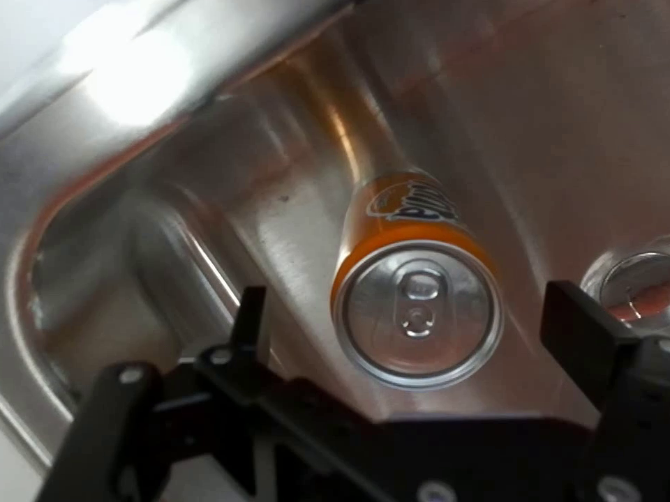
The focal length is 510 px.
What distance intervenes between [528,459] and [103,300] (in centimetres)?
17.3

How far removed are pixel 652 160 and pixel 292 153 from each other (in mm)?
171

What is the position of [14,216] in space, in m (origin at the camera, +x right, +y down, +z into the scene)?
(-0.100, -0.011, 0.153)

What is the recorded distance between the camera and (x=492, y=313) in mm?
164

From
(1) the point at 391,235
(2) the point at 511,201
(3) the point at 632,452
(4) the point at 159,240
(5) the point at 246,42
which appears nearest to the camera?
(3) the point at 632,452

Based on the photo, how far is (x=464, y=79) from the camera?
240mm

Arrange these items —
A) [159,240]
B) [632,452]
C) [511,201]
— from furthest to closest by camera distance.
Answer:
[511,201] > [159,240] > [632,452]

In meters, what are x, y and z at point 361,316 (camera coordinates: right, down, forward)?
(0.008, 0.021, 0.169)

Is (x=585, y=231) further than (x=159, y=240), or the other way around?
(x=585, y=231)

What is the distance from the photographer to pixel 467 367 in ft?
0.553

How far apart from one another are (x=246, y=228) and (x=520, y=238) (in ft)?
0.460

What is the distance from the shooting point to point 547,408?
0.967 feet

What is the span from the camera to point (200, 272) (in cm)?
24.9

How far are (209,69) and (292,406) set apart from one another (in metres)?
0.092

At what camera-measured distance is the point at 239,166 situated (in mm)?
247

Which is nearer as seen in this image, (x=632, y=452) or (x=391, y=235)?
(x=632, y=452)

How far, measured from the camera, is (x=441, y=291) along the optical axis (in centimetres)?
16.3

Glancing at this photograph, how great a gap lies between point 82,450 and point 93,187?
0.095 metres

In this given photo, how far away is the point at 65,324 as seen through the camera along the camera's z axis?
0.182 meters

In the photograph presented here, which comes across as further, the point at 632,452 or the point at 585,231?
the point at 585,231

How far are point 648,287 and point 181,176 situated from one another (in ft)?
0.797

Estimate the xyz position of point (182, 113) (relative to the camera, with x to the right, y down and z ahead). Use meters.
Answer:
(-0.043, -0.039, 0.141)

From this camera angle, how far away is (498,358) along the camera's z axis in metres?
0.288
